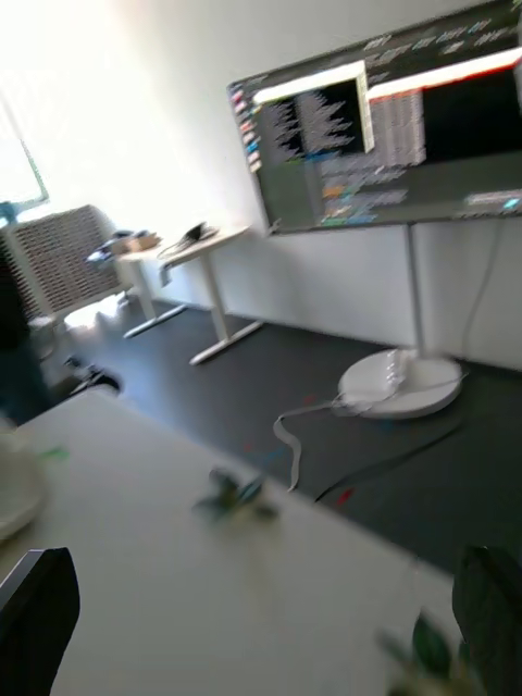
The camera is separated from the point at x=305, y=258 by 2.54 m.
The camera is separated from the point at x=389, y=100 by 1.45 m.
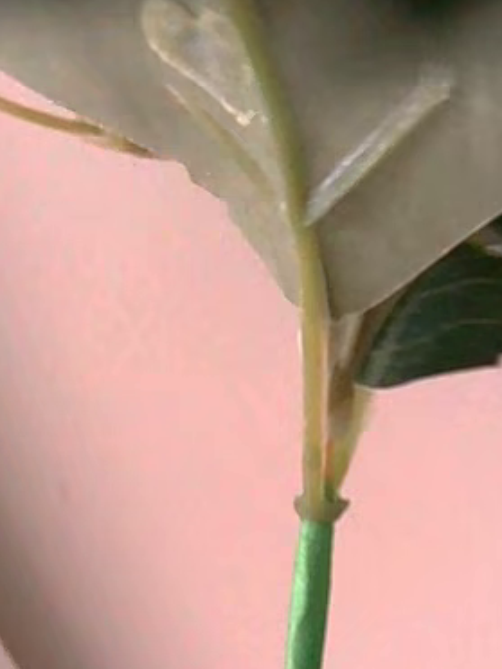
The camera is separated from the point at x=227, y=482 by 0.20 m.
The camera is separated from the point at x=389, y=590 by 0.20 m.
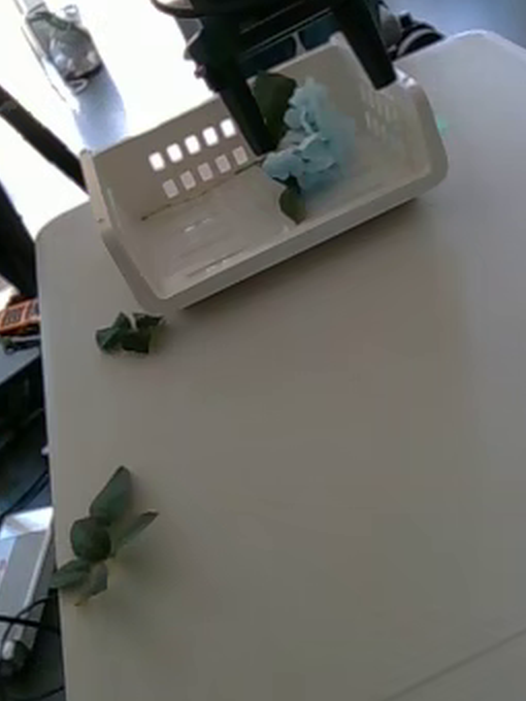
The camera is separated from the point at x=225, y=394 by 0.77 m.
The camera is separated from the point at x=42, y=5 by 4.15 m.
